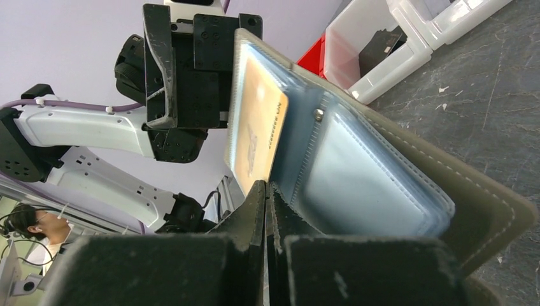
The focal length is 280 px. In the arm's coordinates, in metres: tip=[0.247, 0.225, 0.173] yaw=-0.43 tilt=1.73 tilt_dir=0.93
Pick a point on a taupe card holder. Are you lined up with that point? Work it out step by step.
Taupe card holder: pixel (495, 215)
Going straight down, the gripper lands at: (440, 282)
Error right in the image ≈ 0.072 m
Error up in the image ≈ -0.057 m, after correcting for the viewing angle (in raw pixels, the point is above the landing spot)
Image right, in the arm's axes = (cos(yaw), sin(yaw)) = (cos(-0.43), sin(-0.43)) = (0.909, -0.417)
Image up, in the arm's axes = (-sin(yaw), cos(yaw)) = (0.417, 0.909)
Move = error right × image right + error up × image up = 0.072 × (0.909, -0.417) + (-0.057) × (0.417, 0.909) = (0.042, -0.082) m
Target = tip + move = (0.247, 0.225) + (0.042, -0.082) = (0.289, 0.143) m
Distance to move = √(0.042² + (-0.082)²) = 0.092 m
Lined up (within 0.02 m)? 0.092 ≥ 0.02, so no
